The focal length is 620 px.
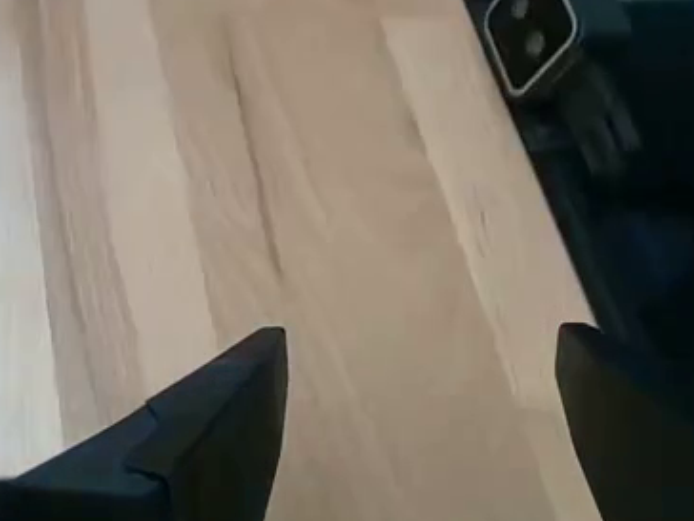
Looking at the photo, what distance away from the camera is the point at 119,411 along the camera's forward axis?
0.587 ft

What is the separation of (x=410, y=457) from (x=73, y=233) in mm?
127

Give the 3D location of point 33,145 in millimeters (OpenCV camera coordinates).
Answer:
(-103, -37, 203)

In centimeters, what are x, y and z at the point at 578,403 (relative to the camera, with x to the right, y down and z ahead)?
(3.6, 2.2, 9.5)

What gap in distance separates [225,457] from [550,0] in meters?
0.210

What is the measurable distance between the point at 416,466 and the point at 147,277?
0.103 meters

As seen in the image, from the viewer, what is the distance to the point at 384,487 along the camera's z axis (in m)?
0.188

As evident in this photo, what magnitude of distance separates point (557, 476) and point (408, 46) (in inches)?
6.93

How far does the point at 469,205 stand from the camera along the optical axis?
0.771 ft

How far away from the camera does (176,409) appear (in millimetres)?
74

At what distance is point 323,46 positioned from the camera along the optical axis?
247mm

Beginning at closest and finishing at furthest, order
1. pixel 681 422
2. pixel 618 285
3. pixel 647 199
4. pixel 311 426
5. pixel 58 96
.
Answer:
pixel 681 422, pixel 311 426, pixel 58 96, pixel 618 285, pixel 647 199

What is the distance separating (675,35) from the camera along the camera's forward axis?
0.613m

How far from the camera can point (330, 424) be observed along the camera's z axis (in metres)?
0.191

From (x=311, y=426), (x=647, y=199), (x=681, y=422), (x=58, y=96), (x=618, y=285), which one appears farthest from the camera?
(x=647, y=199)

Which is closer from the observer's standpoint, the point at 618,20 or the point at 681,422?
the point at 681,422

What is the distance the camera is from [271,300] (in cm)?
20.2

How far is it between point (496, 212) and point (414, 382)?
0.249ft

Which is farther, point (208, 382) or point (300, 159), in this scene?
point (300, 159)

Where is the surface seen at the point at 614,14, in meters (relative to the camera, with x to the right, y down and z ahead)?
(0.097, -0.089, 0.219)

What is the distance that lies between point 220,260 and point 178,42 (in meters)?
0.089

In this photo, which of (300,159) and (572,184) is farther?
(572,184)

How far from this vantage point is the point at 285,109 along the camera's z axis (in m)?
0.232
